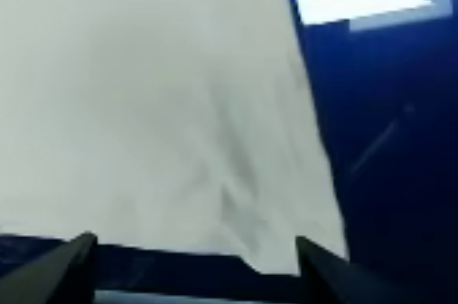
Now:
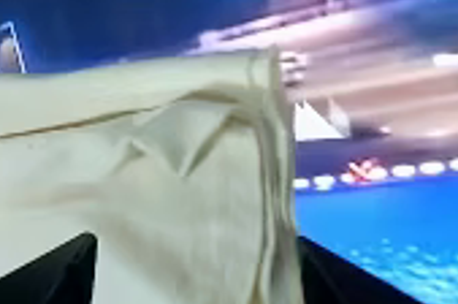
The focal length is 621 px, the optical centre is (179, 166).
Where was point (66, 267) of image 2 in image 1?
on the gripper
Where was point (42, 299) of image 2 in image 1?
on the gripper
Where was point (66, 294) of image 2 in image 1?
on the gripper
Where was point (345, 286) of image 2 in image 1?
on the gripper
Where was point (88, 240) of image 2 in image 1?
on the gripper
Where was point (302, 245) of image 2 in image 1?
on the gripper
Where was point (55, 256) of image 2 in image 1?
on the gripper
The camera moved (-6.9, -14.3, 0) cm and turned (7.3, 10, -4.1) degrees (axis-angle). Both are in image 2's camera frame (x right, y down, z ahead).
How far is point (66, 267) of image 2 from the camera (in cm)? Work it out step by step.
Match in image 1: it moves with the camera, so can't triangulate
Estimated depth: about 13.8 cm
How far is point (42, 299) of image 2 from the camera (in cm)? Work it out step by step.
Match in image 1: it moves with the camera, so can't triangulate
Estimated depth: about 12.3 cm
